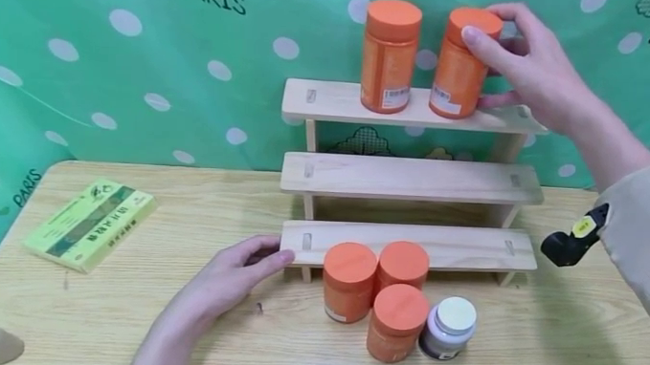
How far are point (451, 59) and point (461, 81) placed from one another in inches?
1.00

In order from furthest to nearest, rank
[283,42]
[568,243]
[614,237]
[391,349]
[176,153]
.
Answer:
[176,153] → [283,42] → [391,349] → [568,243] → [614,237]

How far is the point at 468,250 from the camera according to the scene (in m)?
0.496

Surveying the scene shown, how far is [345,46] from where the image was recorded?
1.678ft

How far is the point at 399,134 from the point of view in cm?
60.0

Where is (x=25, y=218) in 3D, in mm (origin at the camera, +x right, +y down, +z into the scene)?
(-352, 52, 596)

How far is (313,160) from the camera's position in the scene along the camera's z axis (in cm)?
52.2

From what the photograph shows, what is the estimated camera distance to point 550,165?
23.68 inches

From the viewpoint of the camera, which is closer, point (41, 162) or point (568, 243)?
point (568, 243)

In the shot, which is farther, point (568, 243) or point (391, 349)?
point (391, 349)

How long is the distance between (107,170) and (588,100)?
603mm

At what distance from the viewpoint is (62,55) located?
552mm

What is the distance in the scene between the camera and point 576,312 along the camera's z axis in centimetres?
48.9

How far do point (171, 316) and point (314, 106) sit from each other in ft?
0.893

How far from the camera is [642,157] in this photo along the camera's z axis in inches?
12.51

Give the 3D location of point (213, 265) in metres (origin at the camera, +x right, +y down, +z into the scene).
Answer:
(-0.112, 0.094, 0.467)

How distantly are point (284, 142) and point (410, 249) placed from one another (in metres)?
0.268

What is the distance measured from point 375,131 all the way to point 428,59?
121 millimetres

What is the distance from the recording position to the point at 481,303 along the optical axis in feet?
1.653

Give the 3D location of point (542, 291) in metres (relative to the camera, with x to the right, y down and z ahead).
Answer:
(0.272, 0.149, 0.513)

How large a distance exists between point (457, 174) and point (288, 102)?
0.677ft

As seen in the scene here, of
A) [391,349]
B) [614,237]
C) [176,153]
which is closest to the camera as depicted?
[614,237]

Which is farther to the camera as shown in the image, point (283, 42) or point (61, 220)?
point (61, 220)
